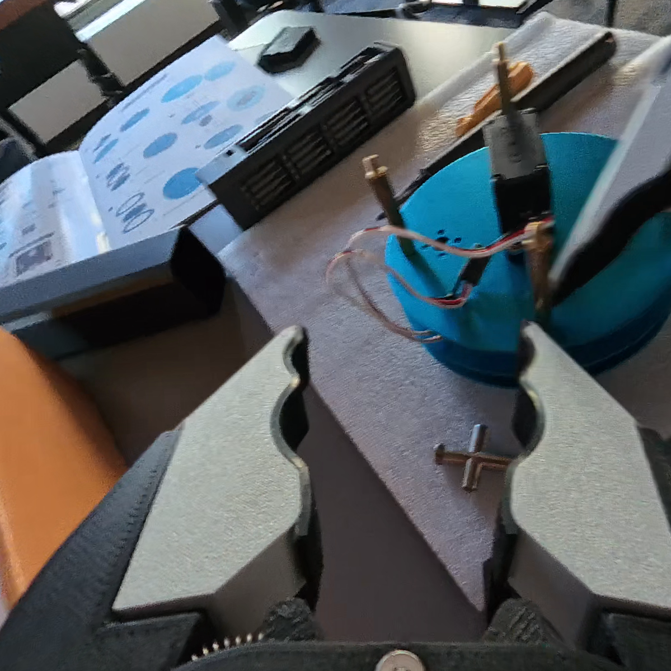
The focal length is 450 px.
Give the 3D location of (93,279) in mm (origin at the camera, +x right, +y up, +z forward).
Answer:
(-138, 31, 302)

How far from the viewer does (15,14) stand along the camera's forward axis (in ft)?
3.470

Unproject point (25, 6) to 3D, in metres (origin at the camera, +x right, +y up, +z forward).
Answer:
(-0.584, 0.636, 1.062)

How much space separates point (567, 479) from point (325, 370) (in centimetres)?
16.9

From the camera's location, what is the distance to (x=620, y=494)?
67 mm

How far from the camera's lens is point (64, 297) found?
1.000 feet

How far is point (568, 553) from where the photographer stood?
60mm

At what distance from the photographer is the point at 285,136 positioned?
1.076 ft

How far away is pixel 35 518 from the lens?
15.7 cm

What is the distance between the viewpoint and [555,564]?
2.30 inches

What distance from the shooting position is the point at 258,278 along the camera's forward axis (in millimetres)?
304

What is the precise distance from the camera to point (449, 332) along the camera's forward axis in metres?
0.164

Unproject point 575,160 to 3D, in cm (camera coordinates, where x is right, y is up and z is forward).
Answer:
(10.6, 7.6, 18.7)
